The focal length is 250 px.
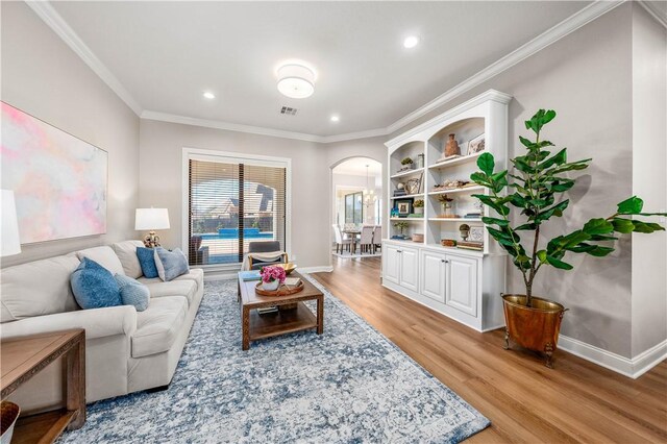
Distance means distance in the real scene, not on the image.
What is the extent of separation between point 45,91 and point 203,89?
63.9 inches

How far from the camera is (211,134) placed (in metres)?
4.58

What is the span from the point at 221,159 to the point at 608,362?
5.62 meters

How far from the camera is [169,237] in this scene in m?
4.32

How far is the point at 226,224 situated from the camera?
483 cm

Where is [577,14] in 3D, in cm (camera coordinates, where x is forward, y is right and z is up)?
(214, 211, 179)

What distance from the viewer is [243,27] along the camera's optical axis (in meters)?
2.28

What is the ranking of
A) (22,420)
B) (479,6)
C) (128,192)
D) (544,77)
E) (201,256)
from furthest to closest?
1. (201,256)
2. (128,192)
3. (544,77)
4. (479,6)
5. (22,420)

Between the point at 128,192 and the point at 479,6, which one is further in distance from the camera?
the point at 128,192

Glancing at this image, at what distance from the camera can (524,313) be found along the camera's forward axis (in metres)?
2.17

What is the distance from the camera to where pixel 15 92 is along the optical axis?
1.83 m

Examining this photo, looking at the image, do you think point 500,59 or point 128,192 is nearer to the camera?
point 500,59

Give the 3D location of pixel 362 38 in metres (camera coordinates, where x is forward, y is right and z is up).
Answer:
(2.41, 0.28, 1.78)

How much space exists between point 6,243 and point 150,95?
329cm

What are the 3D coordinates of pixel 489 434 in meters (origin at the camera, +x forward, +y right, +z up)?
(1.44, 0.90, -1.22)

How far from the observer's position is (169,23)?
2252mm

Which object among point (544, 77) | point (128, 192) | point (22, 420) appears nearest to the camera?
point (22, 420)

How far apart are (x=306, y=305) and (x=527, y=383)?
2.32 meters

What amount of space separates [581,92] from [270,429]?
356 centimetres

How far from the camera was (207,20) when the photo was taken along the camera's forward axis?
221cm

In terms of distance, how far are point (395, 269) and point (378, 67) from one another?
2.82 metres

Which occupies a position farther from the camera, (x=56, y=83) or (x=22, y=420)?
(x=56, y=83)

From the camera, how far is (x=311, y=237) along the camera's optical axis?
17.8ft
